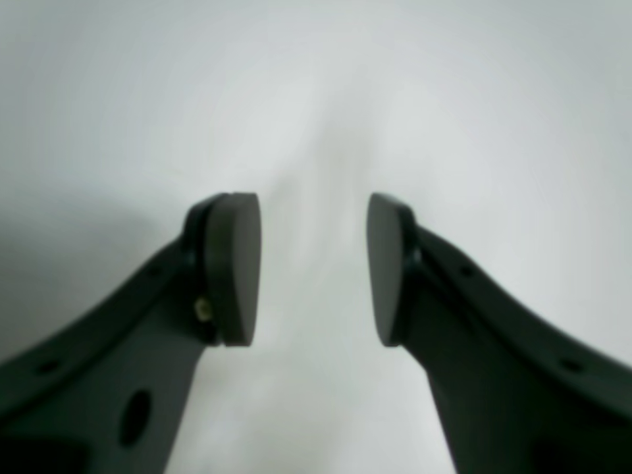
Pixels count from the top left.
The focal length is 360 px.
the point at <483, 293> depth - 0.07 meters
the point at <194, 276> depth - 0.09 meters
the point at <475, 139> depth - 0.29 meters
